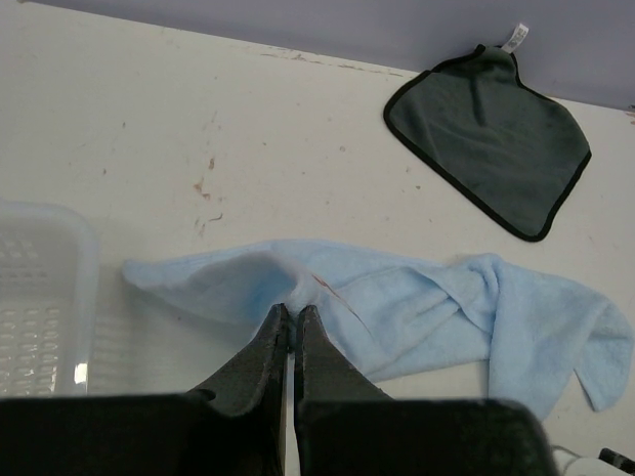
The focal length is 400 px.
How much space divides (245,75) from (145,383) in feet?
1.23

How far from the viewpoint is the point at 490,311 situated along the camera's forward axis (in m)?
0.46

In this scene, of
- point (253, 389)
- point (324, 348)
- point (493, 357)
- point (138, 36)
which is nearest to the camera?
point (253, 389)

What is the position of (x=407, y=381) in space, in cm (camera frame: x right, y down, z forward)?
(9.1, 14.5, 40.0)

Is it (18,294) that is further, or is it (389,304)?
(389,304)

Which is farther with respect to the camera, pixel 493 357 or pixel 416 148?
pixel 416 148

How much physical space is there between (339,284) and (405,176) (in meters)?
0.18

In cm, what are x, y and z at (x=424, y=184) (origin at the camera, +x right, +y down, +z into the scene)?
(13.8, -6.9, 51.5)

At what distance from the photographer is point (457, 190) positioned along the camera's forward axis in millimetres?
526

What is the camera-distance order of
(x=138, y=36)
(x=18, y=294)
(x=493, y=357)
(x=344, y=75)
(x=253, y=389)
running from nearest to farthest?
(x=253, y=389)
(x=18, y=294)
(x=493, y=357)
(x=138, y=36)
(x=344, y=75)

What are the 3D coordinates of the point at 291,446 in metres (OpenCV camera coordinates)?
(-0.003, 0.026, 0.048)

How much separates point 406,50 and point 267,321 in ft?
1.90

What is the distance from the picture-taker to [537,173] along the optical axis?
572mm

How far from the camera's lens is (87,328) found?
25.2 cm

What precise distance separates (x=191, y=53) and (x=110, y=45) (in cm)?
9.1

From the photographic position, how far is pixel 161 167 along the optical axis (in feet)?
1.39

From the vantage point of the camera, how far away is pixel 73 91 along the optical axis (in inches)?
17.00

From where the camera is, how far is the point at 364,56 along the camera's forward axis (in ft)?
1.92

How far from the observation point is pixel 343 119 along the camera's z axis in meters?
0.52

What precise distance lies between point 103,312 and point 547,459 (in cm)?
38.3

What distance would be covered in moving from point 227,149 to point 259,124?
56mm

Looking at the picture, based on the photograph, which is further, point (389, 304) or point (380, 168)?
point (380, 168)

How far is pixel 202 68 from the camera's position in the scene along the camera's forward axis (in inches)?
19.41
